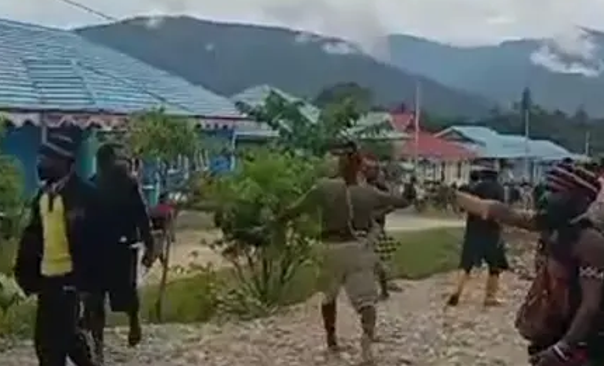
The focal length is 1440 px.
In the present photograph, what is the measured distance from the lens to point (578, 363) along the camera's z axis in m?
5.38

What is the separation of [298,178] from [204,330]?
206 centimetres

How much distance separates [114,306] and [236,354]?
1.19m

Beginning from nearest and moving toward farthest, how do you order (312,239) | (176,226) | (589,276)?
1. (589,276)
2. (312,239)
3. (176,226)

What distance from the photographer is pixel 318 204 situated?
31.9 feet

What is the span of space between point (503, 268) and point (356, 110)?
6.64 meters

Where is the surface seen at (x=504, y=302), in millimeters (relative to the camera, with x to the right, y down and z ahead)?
(2058, 1211, 14560)

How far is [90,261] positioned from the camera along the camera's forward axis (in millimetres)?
8812

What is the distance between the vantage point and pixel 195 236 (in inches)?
757

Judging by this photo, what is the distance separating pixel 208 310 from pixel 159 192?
176 inches

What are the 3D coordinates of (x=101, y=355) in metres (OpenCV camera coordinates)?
(-1.30, 1.12, 9.34)

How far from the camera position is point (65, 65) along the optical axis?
26.4 meters

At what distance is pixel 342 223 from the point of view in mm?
9696

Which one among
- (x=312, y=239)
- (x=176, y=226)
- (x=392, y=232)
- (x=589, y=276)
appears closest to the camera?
(x=589, y=276)

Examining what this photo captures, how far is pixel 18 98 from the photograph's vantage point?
22.9 m

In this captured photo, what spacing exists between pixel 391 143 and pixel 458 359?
16148mm

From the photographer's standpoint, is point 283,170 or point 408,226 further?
point 408,226

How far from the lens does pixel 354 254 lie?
961 centimetres

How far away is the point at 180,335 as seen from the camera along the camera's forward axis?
11418 mm

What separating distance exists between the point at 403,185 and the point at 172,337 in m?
20.5

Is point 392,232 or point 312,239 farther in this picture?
point 392,232

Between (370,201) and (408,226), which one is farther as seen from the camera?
(408,226)

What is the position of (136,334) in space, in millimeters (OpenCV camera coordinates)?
(-1197, 1100, 10451)
